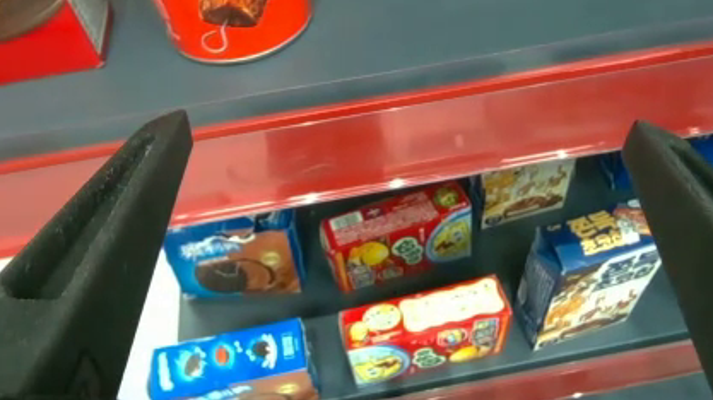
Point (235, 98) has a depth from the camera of 218 mm.
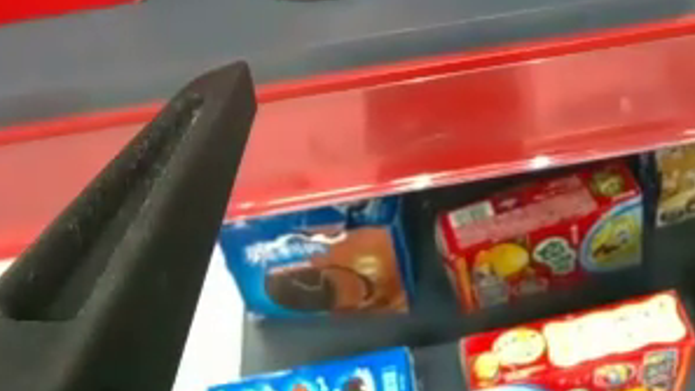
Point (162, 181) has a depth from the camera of 101 mm.
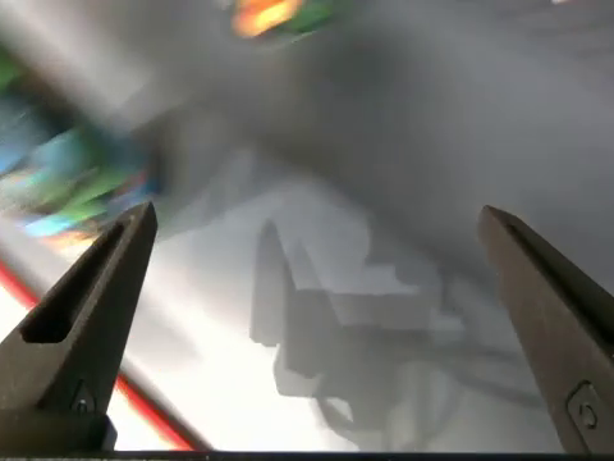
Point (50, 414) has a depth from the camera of 61 mm.
